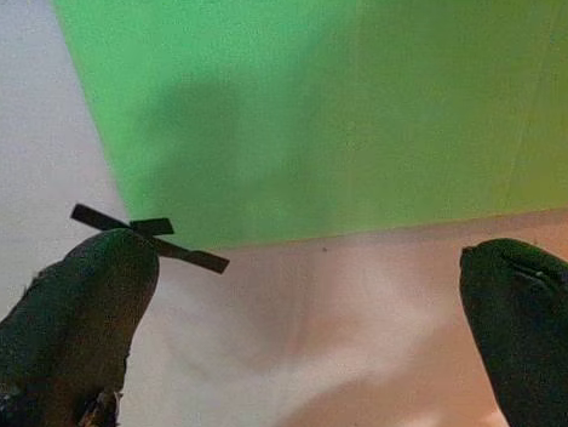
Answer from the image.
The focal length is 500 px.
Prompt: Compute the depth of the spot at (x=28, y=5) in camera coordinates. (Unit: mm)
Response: Somewhere near 259 mm.

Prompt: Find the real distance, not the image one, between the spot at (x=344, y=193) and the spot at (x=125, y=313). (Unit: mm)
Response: It comes to 286 mm.

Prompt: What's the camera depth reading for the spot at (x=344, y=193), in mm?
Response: That's 361 mm.

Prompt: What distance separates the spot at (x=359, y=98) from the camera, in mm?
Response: Its depth is about 314 mm.

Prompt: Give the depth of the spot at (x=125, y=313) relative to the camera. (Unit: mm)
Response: Its depth is about 86 mm.

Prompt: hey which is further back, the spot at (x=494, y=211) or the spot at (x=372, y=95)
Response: The spot at (x=494, y=211) is farther.

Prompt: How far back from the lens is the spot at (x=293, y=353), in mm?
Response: Approximately 486 mm.

